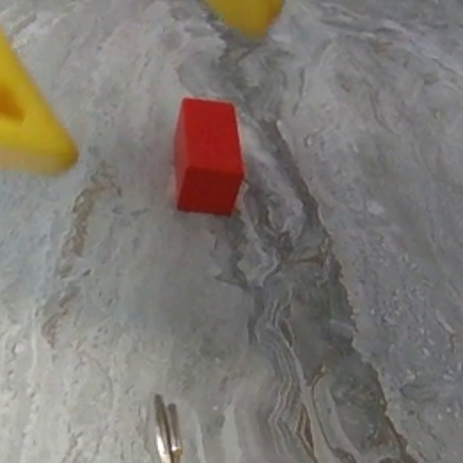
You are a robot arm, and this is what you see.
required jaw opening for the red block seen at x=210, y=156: 3.3 cm.
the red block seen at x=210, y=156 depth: 34.7 cm.
